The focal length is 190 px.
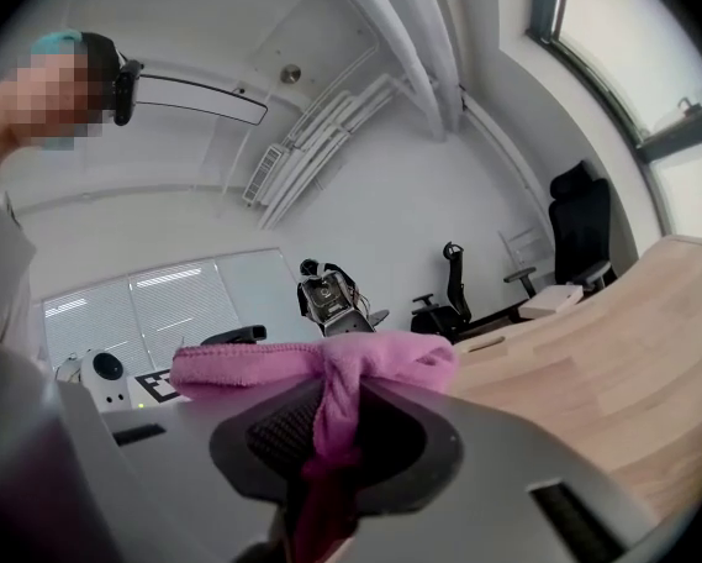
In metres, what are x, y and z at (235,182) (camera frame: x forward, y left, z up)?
(2.249, 1.669, 1.463)

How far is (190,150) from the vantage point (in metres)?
1.49

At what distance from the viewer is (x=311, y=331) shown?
270.7cm

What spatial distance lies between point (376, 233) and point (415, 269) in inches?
24.70

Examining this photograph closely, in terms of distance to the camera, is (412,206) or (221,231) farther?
(221,231)

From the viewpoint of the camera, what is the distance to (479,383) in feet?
1.07

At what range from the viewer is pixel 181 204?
1925 mm

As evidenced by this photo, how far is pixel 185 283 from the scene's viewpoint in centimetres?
172.3

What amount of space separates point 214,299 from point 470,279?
2913 mm

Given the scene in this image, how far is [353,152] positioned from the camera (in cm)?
214.8

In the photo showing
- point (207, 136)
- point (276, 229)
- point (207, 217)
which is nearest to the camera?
point (207, 136)

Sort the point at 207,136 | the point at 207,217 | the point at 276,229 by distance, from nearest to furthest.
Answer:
the point at 207,136 → the point at 207,217 → the point at 276,229

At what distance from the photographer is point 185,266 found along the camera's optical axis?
5.836ft

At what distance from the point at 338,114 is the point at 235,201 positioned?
80.52 inches

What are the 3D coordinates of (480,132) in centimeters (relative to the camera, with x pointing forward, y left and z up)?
(137.4, -131.2, 148.2)

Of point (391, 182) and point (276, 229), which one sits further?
point (276, 229)

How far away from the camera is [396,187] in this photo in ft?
6.51

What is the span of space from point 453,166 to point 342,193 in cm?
138.0

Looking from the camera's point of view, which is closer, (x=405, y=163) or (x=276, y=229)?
(x=405, y=163)

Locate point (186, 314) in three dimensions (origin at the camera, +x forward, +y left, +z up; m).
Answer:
(1.624, 1.814, -0.359)

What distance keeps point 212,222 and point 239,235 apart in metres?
0.43

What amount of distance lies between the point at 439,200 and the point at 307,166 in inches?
64.19

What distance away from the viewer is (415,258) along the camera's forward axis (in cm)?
205.4
